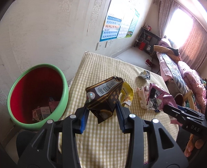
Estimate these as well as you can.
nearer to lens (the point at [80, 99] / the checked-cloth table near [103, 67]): the point at [80, 99]
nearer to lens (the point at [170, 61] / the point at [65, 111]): the point at [65, 111]
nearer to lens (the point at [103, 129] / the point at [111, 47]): the point at [103, 129]
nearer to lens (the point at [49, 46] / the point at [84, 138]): the point at [84, 138]
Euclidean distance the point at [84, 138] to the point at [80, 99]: 11.8 cm
